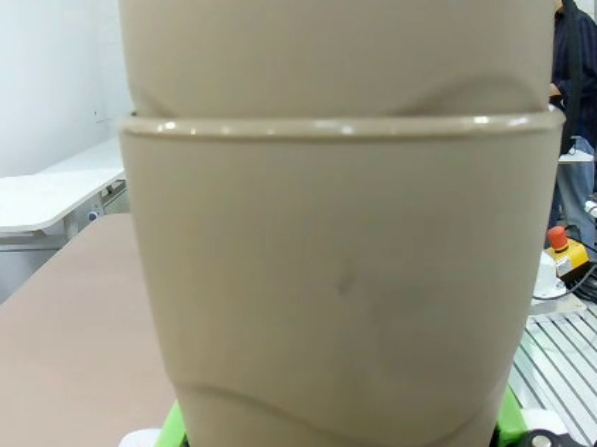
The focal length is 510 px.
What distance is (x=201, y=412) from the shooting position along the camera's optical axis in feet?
0.272

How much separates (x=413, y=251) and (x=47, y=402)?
1.576ft

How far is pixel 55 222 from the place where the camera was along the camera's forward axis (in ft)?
3.596

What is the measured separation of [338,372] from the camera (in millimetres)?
70

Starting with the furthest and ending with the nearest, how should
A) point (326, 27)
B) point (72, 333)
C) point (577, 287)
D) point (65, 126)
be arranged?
point (65, 126) → point (577, 287) → point (72, 333) → point (326, 27)

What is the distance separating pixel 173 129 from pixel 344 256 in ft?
0.089

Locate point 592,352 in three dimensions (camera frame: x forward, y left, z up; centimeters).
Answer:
(70.3, -46.4, -20.4)

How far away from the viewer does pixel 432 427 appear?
3.03 inches

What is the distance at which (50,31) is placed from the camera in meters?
2.458

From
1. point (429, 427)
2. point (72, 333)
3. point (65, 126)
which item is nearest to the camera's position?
point (429, 427)

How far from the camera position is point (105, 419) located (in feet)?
1.361

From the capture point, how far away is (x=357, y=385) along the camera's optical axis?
0.234ft

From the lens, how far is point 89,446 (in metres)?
0.380

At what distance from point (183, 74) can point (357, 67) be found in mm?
22

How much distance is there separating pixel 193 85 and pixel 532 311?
904 millimetres

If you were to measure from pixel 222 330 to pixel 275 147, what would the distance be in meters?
0.028

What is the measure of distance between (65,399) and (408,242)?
1.562ft

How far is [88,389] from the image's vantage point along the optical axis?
459 mm

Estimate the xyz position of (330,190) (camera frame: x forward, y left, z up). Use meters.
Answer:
(0.060, -0.004, 0.004)

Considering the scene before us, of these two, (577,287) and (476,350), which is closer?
(476,350)

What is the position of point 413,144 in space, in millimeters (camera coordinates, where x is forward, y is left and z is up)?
(58, -13, 9)

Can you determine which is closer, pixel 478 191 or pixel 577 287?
pixel 478 191
